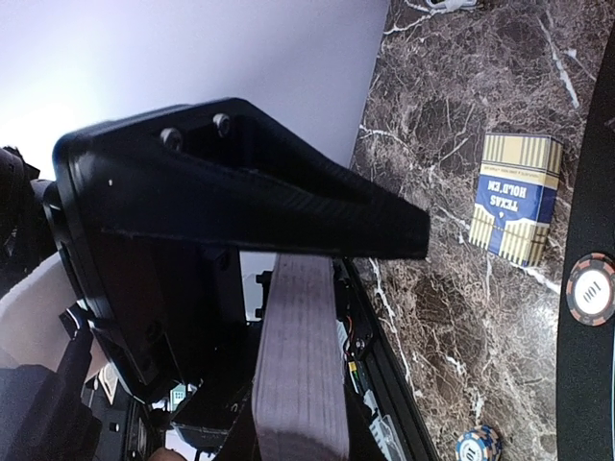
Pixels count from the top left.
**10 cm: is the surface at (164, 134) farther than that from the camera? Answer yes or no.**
no

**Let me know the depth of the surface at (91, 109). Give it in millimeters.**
464

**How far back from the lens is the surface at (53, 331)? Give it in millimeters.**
88

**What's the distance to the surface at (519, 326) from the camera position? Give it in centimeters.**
20.1

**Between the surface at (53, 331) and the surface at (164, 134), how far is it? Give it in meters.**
0.079

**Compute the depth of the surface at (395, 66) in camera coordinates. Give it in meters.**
0.407

